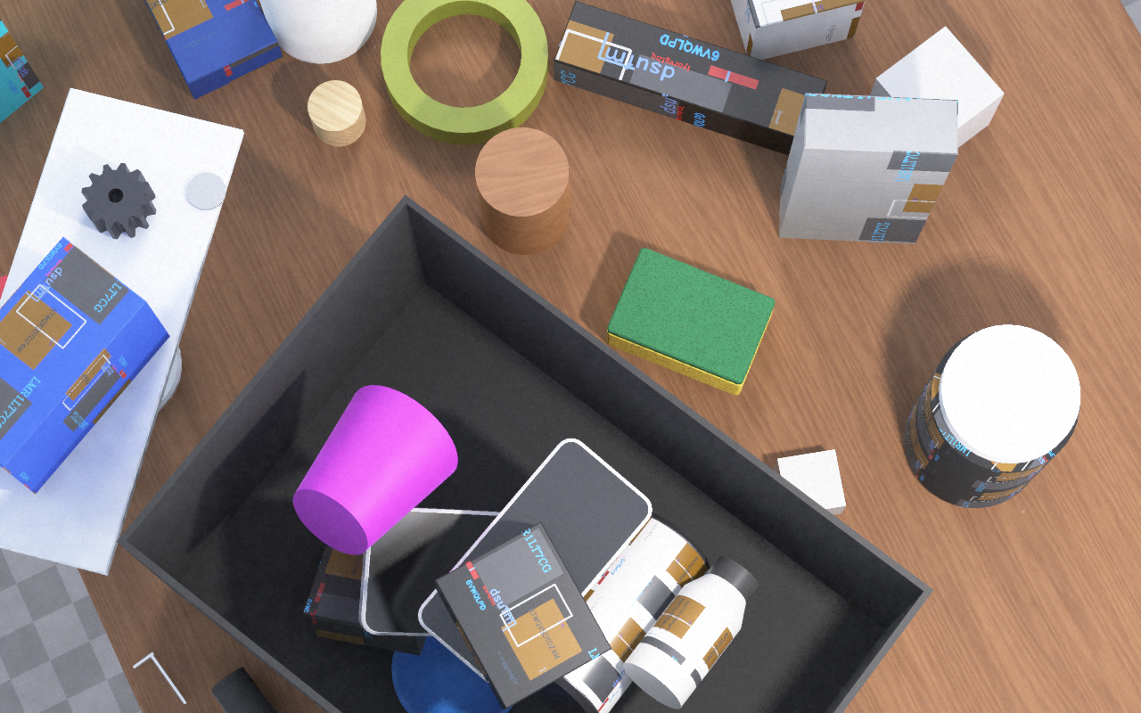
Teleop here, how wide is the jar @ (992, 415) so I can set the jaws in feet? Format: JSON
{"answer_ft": 0.3}
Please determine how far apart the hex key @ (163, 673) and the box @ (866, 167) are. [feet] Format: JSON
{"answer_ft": 1.8}
